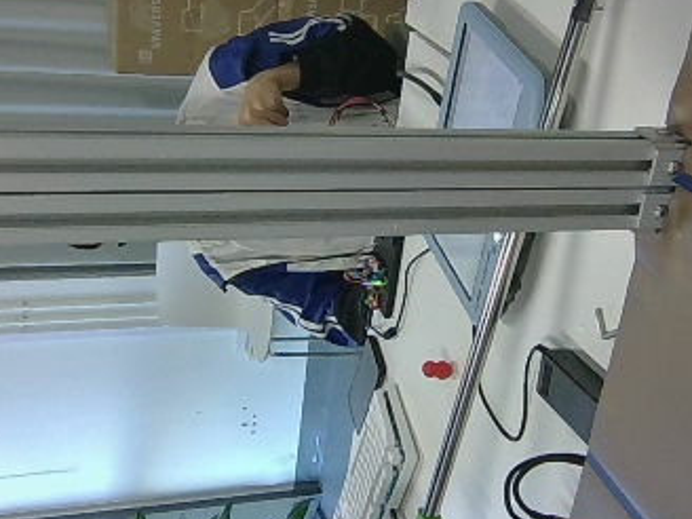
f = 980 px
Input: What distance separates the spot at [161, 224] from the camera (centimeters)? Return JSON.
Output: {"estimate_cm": 54.8}
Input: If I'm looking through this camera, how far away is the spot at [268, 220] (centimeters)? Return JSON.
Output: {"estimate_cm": 56.7}
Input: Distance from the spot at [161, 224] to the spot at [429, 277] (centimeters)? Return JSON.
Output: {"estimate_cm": 72.1}
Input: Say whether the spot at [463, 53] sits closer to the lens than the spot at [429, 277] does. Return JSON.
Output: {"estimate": true}
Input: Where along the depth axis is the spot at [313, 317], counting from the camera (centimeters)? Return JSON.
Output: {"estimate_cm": 179.5}
